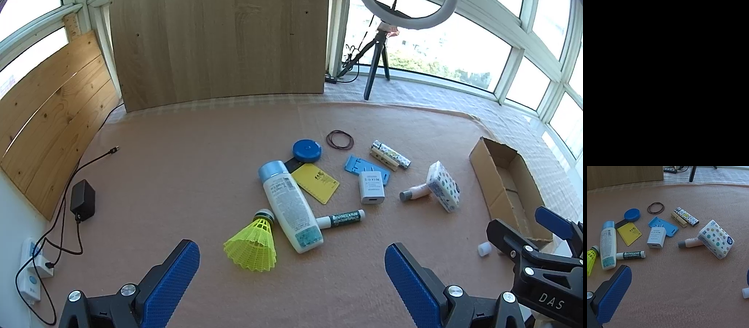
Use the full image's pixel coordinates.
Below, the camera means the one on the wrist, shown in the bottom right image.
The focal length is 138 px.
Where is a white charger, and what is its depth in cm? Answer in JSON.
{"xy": [656, 238], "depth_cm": 30.8}
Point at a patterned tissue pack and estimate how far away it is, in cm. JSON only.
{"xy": [716, 238], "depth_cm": 28.9}
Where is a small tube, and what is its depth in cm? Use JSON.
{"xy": [690, 243], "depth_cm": 31.1}
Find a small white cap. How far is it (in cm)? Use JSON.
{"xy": [747, 293], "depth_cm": 23.3}
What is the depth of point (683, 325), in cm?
20.2
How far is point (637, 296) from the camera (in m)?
0.24
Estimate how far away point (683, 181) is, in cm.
53.8
